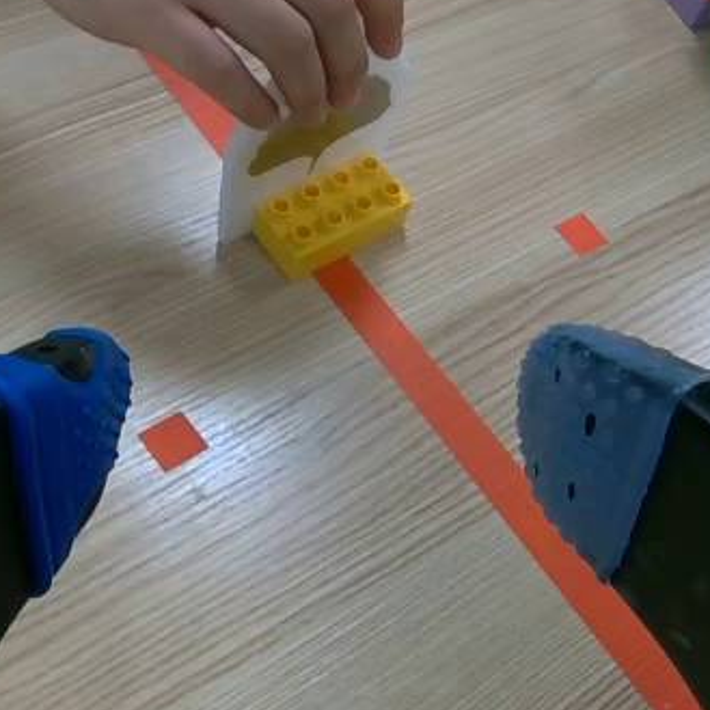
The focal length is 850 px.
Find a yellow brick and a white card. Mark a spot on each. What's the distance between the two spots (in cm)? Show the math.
Yellow brick: pixel (348, 206), depth ≈ 37.4 cm
White card: pixel (266, 160), depth ≈ 34.8 cm
Gap across the image ≈ 3.9 cm
Depth gap = 37.4 - 34.8 = 2.6 cm
Straight-line distance = sqrt(gap across the image^2 + depth gap^2) = sqrt(3.9^2 + 2.6^2) = 4.7 cm
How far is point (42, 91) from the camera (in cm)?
43.1
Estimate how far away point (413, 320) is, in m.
0.370
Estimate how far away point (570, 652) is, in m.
0.298
